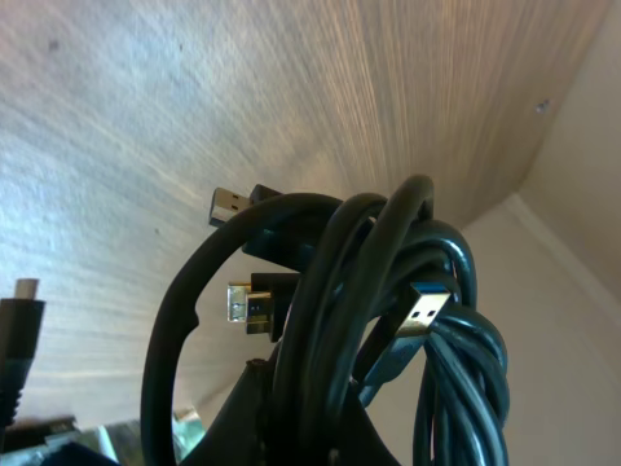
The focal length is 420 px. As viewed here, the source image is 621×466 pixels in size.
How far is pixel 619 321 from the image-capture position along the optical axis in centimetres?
73.4

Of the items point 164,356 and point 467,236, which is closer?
point 164,356

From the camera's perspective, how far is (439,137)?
1.387 ft

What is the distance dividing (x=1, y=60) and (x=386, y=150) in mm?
297

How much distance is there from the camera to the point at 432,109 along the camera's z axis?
368 mm

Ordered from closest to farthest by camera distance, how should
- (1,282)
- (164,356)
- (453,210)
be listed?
1. (164,356)
2. (1,282)
3. (453,210)

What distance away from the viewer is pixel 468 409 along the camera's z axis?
0.416 feet

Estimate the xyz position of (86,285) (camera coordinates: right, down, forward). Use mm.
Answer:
(-165, 38, 300)

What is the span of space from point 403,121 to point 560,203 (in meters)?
0.483

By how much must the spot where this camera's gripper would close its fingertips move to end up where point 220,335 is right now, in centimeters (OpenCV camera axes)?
(-11.8, 10.5, 46.7)

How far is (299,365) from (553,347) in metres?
0.813

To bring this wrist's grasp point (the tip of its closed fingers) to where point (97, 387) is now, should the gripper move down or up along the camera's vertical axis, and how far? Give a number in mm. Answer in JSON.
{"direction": "down", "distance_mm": 147}

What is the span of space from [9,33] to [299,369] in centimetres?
16.1

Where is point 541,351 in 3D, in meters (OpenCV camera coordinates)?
(0.408, 0.210, 0.751)

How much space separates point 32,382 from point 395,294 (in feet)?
1.329

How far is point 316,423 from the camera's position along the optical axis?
75 mm

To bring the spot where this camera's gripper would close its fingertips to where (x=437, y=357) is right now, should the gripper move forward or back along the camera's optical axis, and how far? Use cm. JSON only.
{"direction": "forward", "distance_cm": 3.2}

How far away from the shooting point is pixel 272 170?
1.021 feet

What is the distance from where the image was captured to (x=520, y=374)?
74.9 centimetres

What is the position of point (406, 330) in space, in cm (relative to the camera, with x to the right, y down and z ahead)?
(2.7, 2.7, 11.7)

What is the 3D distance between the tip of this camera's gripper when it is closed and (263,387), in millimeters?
17

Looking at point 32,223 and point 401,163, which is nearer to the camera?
point 32,223

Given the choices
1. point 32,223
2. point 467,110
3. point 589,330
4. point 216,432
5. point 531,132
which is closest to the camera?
point 216,432

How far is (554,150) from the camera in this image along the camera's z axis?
623mm

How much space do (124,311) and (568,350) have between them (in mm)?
734

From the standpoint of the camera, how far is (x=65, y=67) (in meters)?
0.168

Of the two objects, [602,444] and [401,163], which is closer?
[401,163]
